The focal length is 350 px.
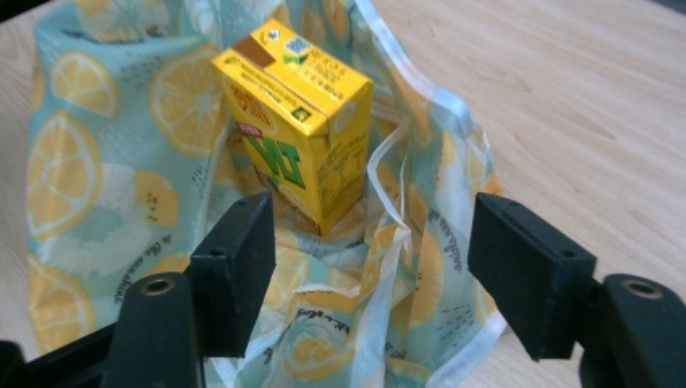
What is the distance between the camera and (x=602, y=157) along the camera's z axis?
0.844ft

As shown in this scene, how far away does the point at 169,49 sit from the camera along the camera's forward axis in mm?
153

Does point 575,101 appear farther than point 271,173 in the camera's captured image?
Yes

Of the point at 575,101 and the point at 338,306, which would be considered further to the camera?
the point at 575,101

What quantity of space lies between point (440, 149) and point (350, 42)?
0.320 feet

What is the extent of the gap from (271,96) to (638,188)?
25.9 cm

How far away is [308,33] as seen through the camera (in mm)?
223

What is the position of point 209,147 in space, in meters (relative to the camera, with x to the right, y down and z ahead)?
(-0.067, -0.023, 0.176)

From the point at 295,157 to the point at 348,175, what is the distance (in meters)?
0.042

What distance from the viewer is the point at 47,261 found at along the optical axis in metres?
0.134

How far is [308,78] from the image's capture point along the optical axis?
0.148m

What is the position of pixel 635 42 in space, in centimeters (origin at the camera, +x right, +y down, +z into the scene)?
(26.5, -13.7, 31.7)

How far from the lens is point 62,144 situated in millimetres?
133

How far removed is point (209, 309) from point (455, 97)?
13.4 centimetres

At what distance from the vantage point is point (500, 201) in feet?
0.300

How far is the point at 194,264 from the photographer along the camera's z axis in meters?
0.067

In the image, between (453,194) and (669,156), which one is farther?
(669,156)
